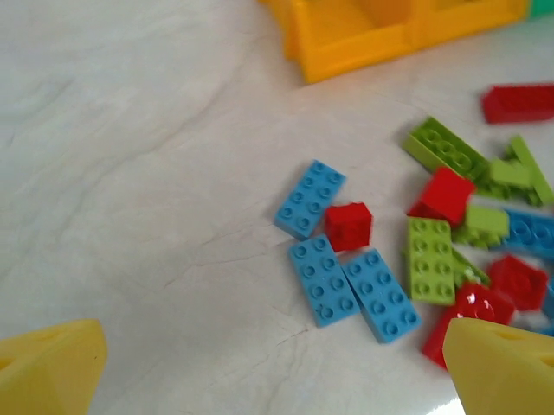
<question>Does moving the lime green brick at (429,244) rightward, as the camera sees it, eat into the gap between it and the small blue brick at (327,291)?
(1) no
(2) yes</question>
<answer>1</answer>
<question>Suppose the small blue brick at (327,291) and the lime green brick at (429,244) trade spots. Would the small blue brick at (327,291) then be the one farther right in the image?
(1) no
(2) yes</question>
<answer>2</answer>
